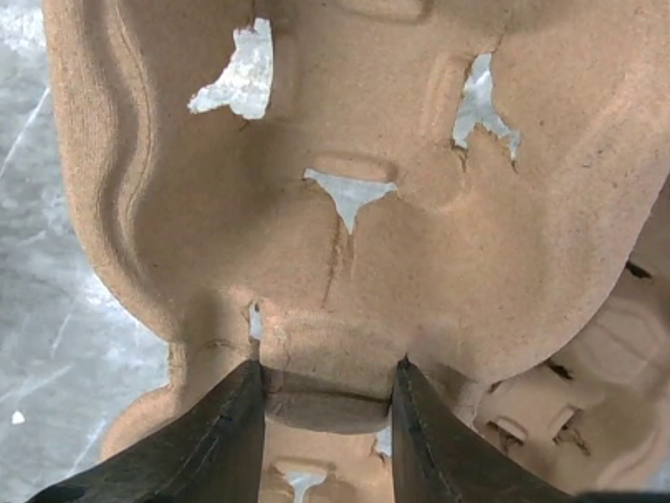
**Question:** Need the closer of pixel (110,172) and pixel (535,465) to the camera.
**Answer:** pixel (110,172)

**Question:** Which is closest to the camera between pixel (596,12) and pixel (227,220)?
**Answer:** pixel (596,12)

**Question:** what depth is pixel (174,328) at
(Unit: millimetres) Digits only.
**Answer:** 135

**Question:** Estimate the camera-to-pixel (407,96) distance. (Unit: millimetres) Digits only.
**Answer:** 139

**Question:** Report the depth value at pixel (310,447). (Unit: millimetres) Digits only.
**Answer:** 164

